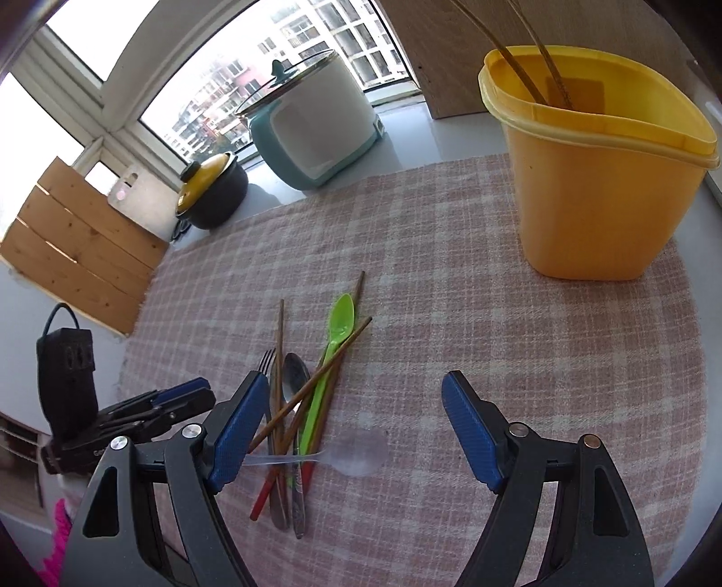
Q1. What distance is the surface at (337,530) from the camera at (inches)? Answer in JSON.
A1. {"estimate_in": 6.3}

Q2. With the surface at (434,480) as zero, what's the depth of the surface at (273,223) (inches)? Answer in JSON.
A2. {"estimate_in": 8.7}

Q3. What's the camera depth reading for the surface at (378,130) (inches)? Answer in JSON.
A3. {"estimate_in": 13.4}

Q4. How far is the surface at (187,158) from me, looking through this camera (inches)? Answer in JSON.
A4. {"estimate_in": 23.9}

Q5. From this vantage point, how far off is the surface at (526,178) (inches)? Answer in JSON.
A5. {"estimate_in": 4.5}

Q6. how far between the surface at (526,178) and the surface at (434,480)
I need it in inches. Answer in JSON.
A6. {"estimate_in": 7.5}

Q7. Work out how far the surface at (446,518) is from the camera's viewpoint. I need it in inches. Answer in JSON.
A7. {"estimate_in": 5.3}

